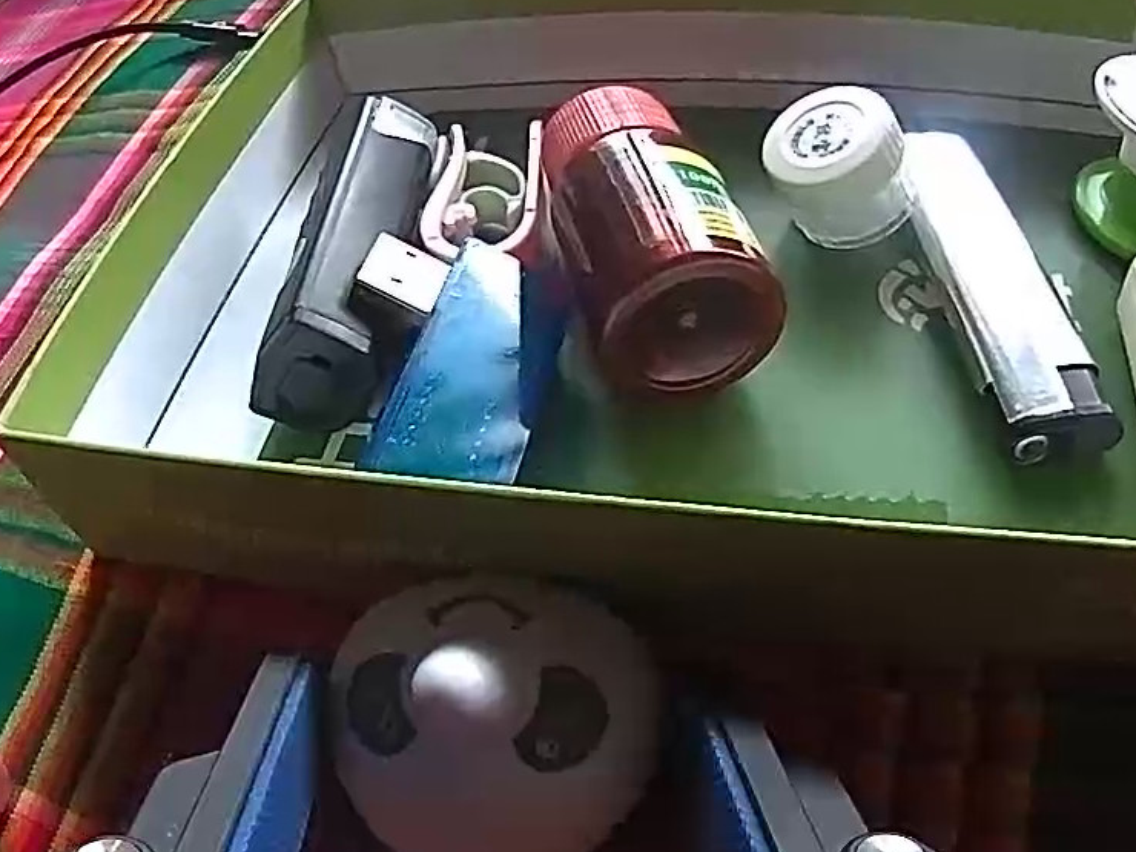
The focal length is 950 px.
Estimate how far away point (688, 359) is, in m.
0.15
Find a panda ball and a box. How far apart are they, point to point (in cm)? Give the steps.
Panda ball: pixel (498, 745), depth ≈ 11.0 cm
Box: pixel (802, 558), depth ≈ 10.5 cm
Offset in the image plane ≈ 4.2 cm
Depth offset = 11.0 − 10.5 = 0.5 cm
Straight-line distance = √(offset in the image plane² + depth offset²) = √(4.2² + 0.5²) = 4.2 cm
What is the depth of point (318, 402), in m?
0.16
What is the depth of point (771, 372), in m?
0.16
